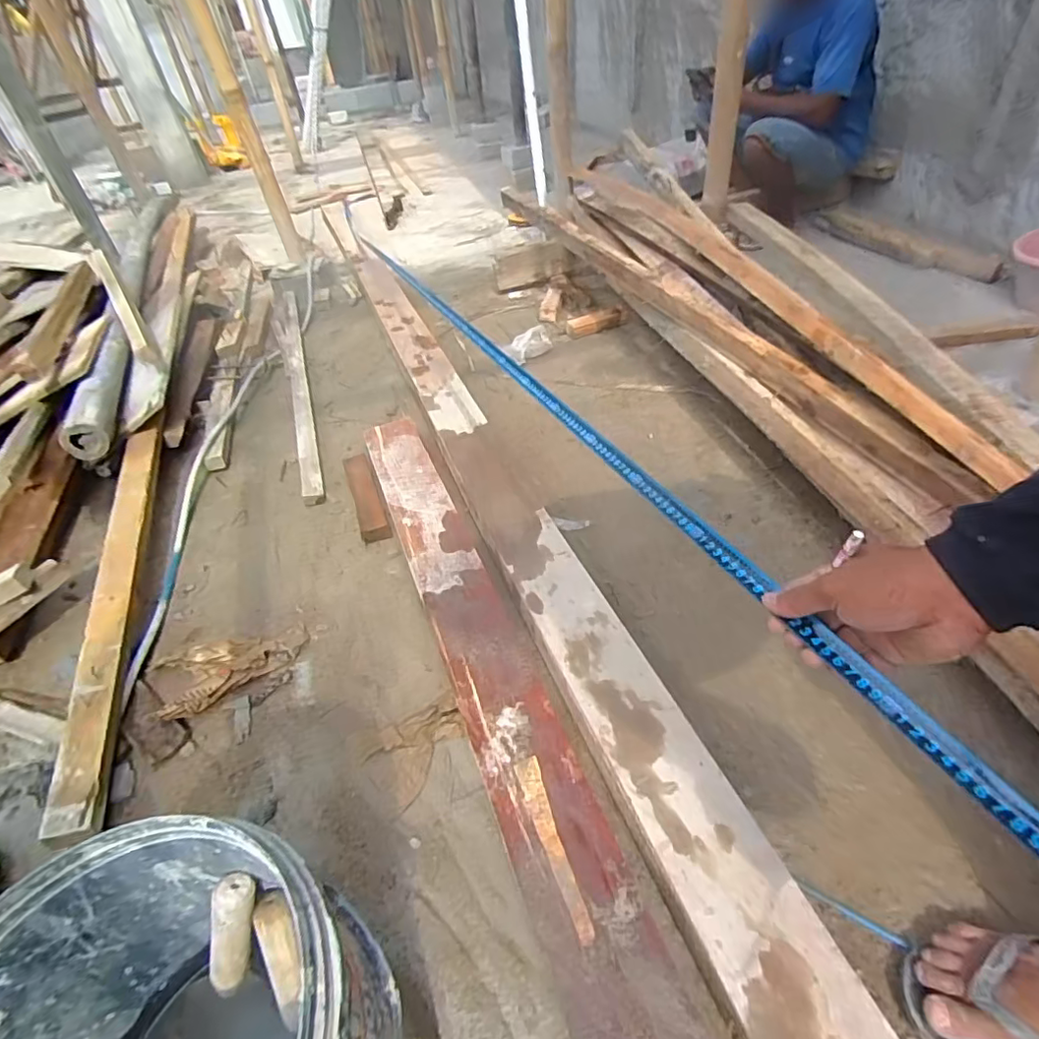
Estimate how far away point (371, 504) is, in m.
1.233
